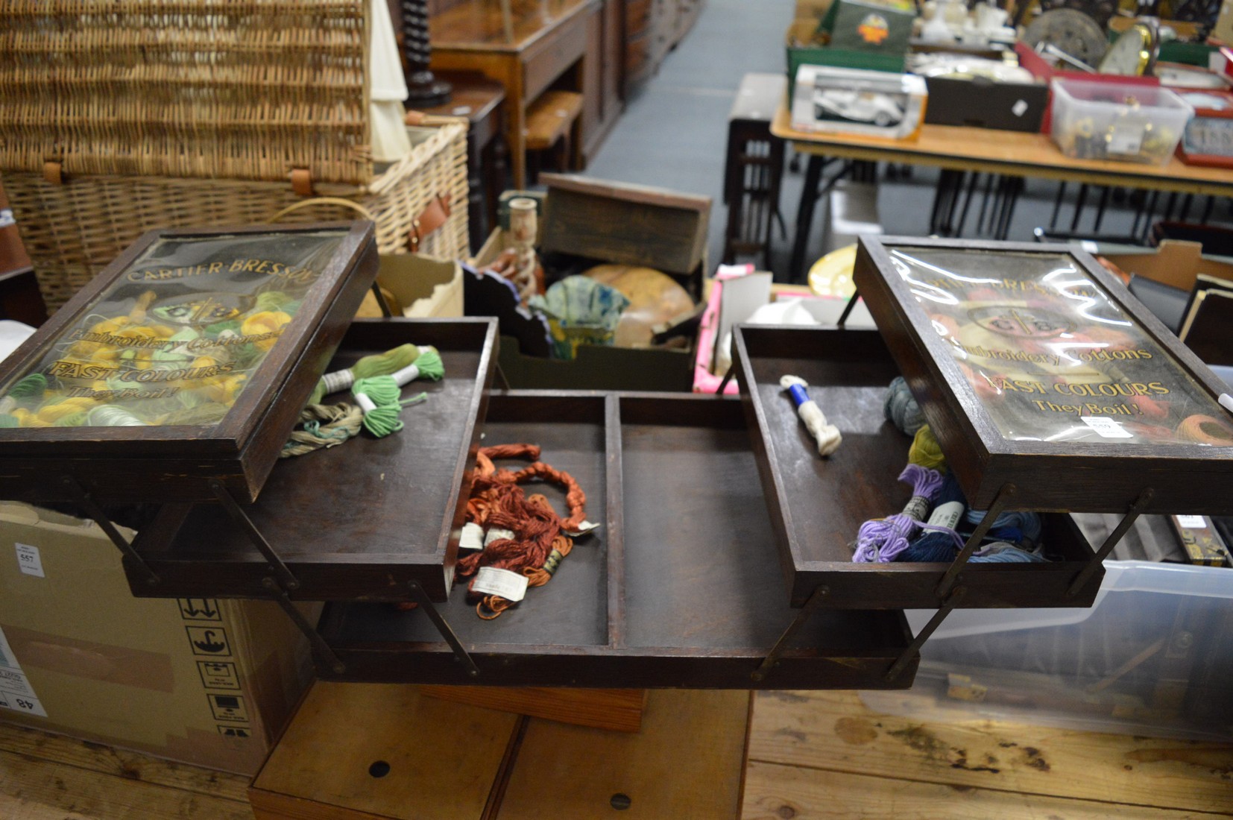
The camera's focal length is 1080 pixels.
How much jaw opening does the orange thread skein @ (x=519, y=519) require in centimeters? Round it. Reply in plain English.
The breadth of the orange thread skein @ (x=519, y=519) is about 10cm.
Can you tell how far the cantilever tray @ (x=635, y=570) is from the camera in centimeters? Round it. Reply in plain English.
The cantilever tray @ (x=635, y=570) sits 89cm from the camera.
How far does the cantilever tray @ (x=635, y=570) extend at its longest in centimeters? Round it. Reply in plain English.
Measured end to end, the cantilever tray @ (x=635, y=570) is approximately 46cm.
